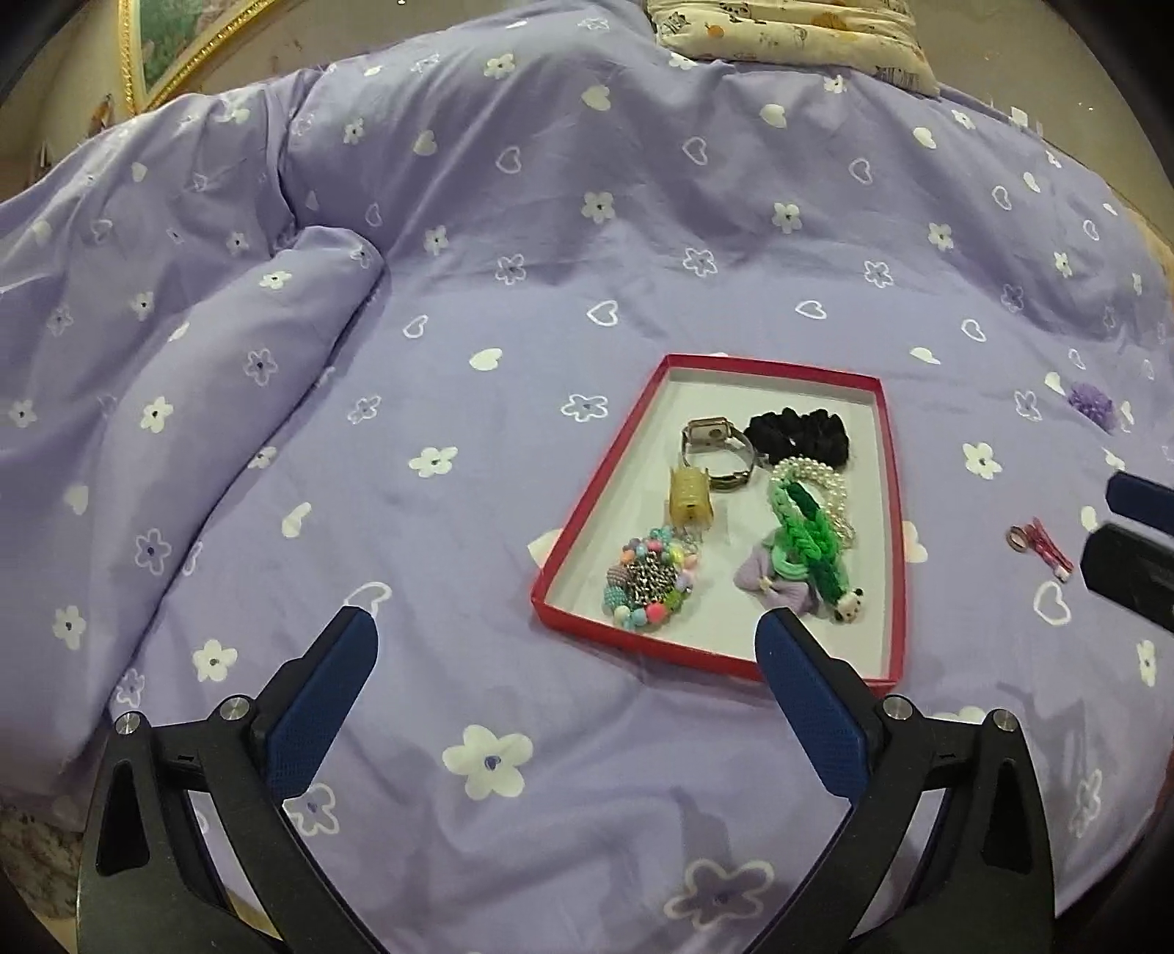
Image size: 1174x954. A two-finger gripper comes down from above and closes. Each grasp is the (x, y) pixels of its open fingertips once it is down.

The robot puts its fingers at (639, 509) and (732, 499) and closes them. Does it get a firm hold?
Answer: Yes

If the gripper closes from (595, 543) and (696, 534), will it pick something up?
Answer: No

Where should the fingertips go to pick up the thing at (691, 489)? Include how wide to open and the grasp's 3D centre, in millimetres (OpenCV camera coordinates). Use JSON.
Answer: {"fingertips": [[652, 506], [722, 508]], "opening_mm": 48, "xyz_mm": [83, 17, 302]}

